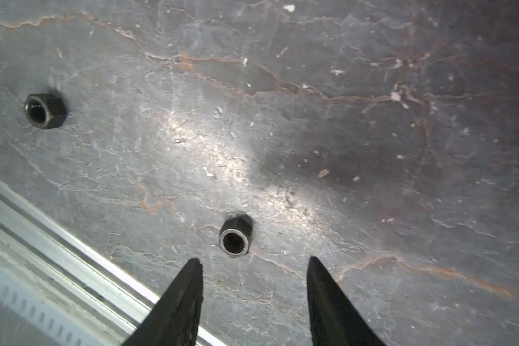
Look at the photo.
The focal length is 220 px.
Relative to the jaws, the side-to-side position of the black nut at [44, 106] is 5.4 in left.
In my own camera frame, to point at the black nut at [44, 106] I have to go up.
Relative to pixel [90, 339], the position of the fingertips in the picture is higher.
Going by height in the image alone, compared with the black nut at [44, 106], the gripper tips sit lower.
